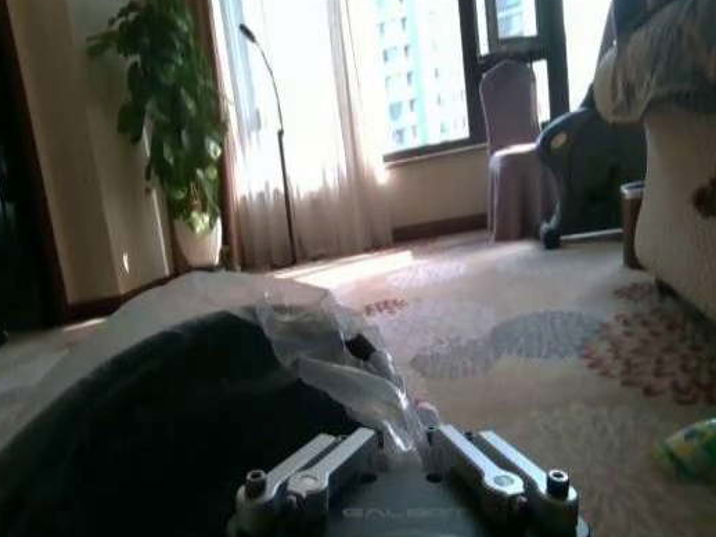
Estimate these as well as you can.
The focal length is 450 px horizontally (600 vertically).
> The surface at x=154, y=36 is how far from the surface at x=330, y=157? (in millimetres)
1347 millimetres.
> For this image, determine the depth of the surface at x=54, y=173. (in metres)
3.073 metres.
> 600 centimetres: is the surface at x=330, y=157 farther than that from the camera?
Nope.
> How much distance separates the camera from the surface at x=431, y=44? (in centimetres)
348.6 centimetres.
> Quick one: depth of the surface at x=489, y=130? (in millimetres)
3223 millimetres.
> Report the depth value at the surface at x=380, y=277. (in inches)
101.3 inches.
